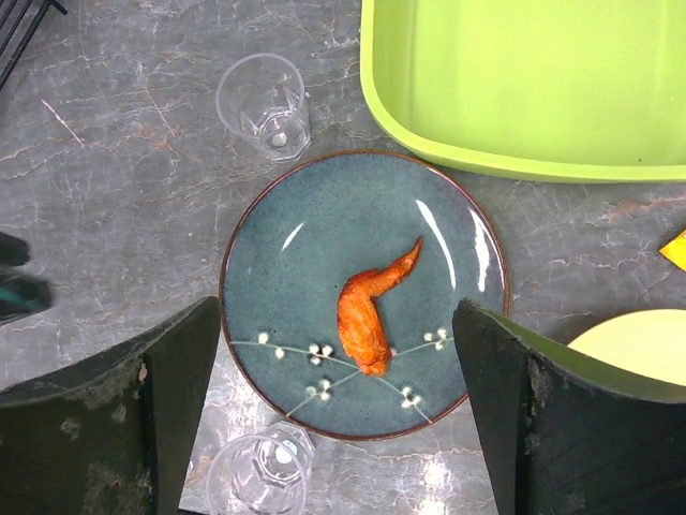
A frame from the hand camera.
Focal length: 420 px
the surface at column 367, row 59-the surface at column 520, row 244 closer to camera = The surface at column 367, row 59
the surface at column 460, row 417 distance to camera = 312 millimeters
direct distance the surface at column 321, row 326–the surface at column 262, row 30 = 270 millimeters
depth at the surface at column 321, row 326 = 329 millimeters
the surface at column 262, row 30 observed depth = 377 millimeters
the surface at column 342, row 173 distance from lens = 328 millimeters
the surface at column 676, row 210 distance from lens = 313 millimeters
